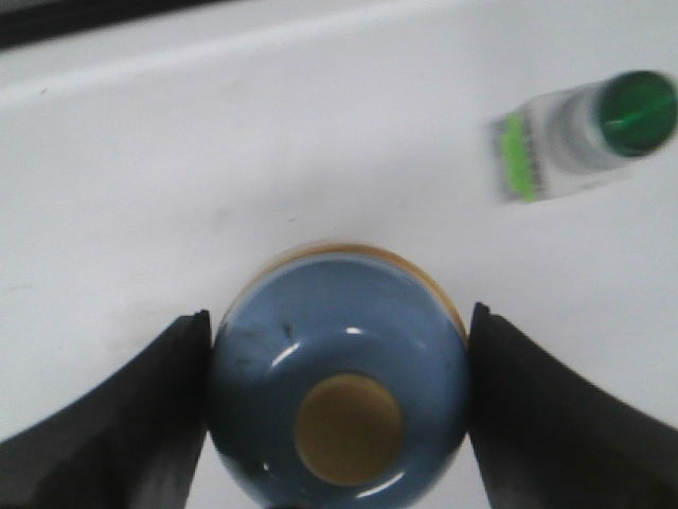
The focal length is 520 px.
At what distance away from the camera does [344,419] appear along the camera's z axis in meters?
0.10

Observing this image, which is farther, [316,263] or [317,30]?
[317,30]

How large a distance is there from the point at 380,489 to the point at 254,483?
0.03 m

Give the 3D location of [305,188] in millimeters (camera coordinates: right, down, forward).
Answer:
(-15, -18, 224)

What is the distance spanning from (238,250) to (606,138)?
0.466 ft

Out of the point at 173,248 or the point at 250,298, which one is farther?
the point at 173,248

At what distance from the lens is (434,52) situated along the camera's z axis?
0.23m

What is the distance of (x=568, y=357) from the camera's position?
0.23 m

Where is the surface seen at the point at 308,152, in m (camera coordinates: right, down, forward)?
(-0.013, -0.034, 0.225)

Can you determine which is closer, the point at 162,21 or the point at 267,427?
the point at 267,427

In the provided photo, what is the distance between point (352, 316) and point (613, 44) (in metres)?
0.21

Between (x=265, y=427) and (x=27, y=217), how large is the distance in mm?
165

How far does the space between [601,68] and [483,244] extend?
3.87 inches

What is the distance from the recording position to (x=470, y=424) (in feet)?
0.38

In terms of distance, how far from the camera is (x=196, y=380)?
111 mm

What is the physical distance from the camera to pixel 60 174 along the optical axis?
214mm

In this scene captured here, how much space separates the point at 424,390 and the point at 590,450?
0.03 metres

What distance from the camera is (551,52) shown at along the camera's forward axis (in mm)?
237

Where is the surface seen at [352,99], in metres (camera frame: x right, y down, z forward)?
(0.005, -0.058, 0.228)

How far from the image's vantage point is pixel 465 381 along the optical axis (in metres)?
0.11

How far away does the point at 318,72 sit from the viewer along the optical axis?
0.23 m
